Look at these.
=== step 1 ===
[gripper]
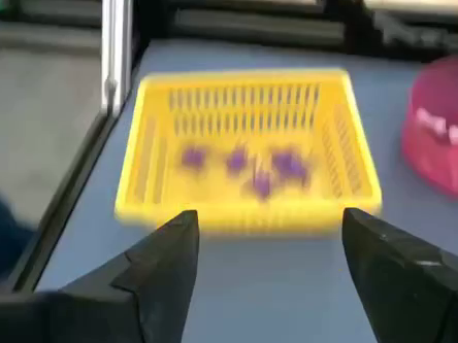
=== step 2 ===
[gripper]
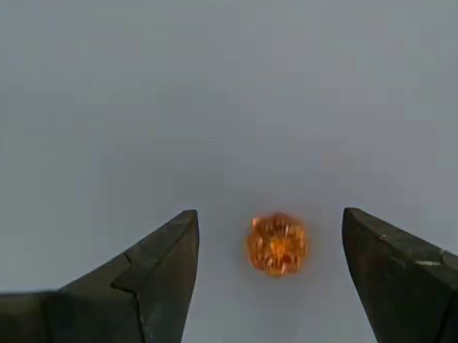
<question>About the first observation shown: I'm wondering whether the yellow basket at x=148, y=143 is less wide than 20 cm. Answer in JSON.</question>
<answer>{"result": true}</answer>
